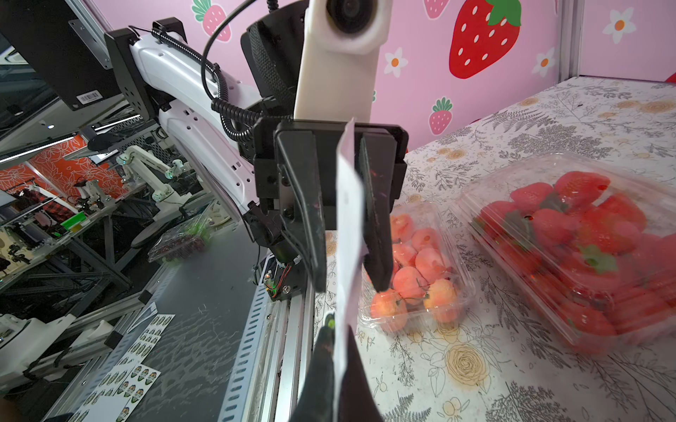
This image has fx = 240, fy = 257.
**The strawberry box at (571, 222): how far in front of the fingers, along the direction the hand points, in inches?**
6.0 inches

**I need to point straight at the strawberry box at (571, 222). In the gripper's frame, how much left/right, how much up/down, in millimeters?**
right by 245 millimeters, down by 35 millimeters

